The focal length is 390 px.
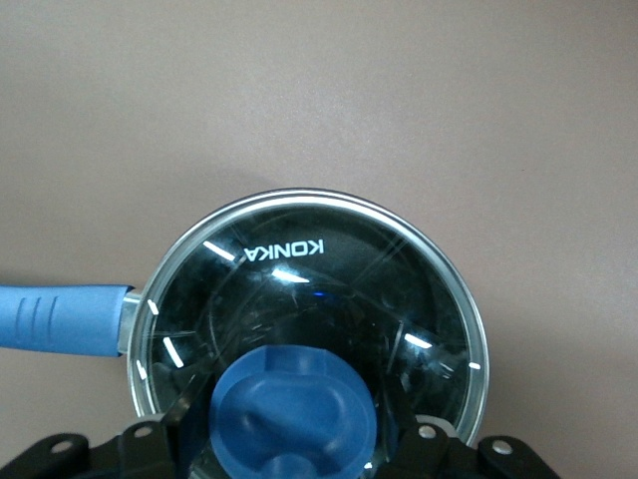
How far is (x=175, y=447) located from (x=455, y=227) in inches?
8.18

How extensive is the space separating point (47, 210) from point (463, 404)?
0.294 metres

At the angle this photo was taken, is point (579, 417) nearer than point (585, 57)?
No

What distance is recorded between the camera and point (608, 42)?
0.241 m

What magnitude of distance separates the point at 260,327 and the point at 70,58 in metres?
0.237

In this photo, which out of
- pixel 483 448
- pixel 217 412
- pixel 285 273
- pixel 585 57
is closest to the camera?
pixel 483 448

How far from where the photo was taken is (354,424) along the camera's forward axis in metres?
0.132

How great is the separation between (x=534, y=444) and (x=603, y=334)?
90 mm

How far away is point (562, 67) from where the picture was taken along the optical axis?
0.801 ft

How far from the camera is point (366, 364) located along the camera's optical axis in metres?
0.169

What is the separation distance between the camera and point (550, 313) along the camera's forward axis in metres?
0.259

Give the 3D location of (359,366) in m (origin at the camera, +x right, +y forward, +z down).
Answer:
(0.016, 0.167, 0.053)

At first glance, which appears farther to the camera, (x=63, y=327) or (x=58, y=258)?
(x=58, y=258)

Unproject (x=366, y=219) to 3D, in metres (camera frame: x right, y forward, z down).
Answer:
(0.020, 0.172, -0.011)

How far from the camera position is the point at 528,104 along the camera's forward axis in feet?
0.812

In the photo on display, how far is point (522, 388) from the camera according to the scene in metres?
0.265

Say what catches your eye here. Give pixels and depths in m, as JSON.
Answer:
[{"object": "blue knob", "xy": [295, 400], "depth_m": 0.132}]

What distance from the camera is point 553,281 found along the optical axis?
257mm
